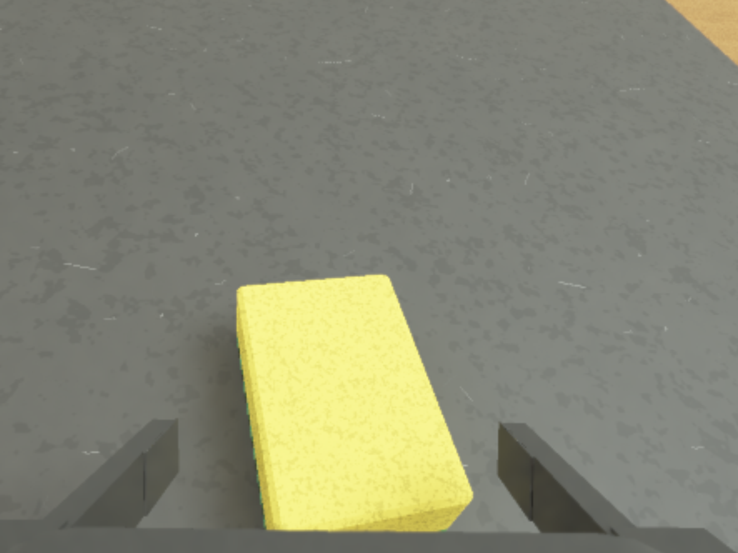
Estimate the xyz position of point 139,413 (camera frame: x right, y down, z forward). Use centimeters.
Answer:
(-9.0, 5.4, 21.3)

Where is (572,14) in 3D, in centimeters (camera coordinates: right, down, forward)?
(20.1, -26.0, 58.2)

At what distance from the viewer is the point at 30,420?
8.00 inches

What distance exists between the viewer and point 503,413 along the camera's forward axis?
0.804 ft

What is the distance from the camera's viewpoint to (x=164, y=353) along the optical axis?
23.3 cm

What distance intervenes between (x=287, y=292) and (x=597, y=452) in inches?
5.73

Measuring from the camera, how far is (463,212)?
33.5 cm

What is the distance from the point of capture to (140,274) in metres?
0.26

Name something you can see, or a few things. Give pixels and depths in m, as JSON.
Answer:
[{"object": "sponge", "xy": [344, 410], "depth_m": 0.193}]

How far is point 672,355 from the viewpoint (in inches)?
11.29

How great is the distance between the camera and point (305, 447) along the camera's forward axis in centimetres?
18.1

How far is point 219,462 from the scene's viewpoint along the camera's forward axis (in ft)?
0.68

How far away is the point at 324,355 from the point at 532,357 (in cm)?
11.3
